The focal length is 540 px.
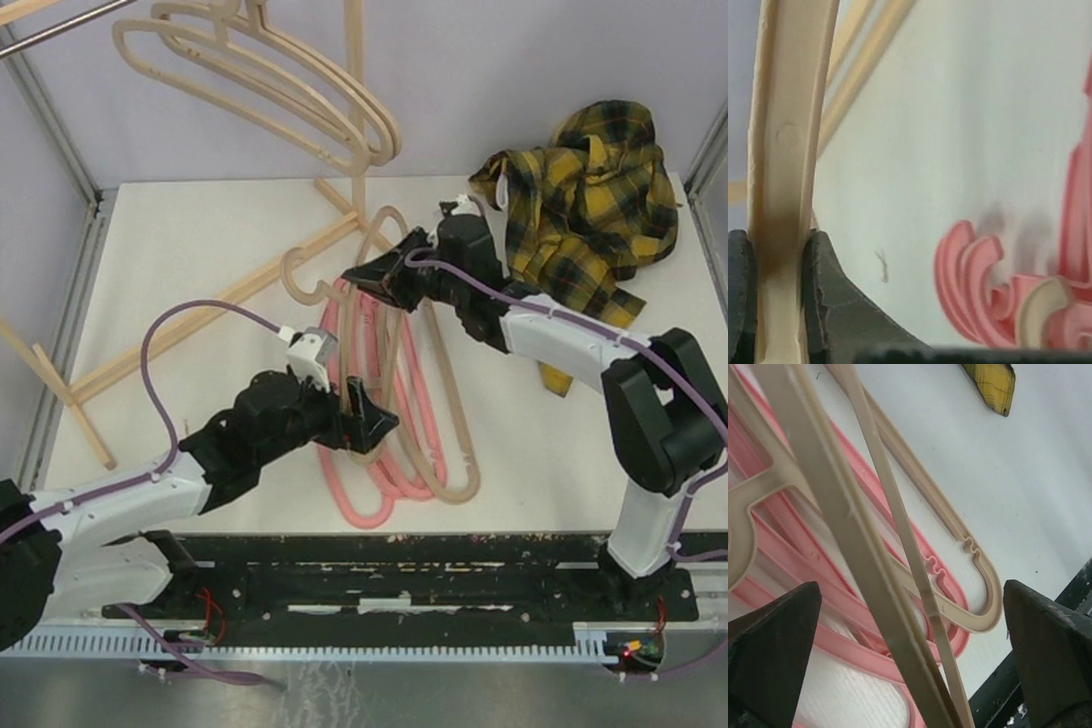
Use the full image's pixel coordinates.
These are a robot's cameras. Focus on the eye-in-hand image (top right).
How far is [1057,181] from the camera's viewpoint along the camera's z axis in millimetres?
313

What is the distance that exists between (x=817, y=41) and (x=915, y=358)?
0.281ft

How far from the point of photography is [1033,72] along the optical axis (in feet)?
1.040

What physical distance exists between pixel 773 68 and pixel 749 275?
0.043 meters

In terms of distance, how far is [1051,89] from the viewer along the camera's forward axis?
0.308 meters

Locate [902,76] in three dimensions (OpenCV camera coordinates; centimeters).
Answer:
(-0.7, -8.2, 42.3)

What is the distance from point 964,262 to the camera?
34.5cm

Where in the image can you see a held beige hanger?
(794, 67)

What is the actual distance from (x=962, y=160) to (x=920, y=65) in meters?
0.079

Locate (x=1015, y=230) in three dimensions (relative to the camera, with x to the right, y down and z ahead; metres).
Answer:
(0.061, 0.030, 0.347)

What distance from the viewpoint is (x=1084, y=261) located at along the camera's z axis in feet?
0.987

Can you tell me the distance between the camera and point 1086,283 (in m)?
0.294

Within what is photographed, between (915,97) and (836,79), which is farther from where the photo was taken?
(836,79)

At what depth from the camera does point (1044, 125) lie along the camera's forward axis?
1.038 feet

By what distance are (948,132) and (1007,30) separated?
8.5 centimetres

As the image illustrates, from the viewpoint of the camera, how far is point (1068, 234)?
0.312m

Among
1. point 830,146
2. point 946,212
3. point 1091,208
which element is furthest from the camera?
point 830,146

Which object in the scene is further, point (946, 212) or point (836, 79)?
point (836, 79)
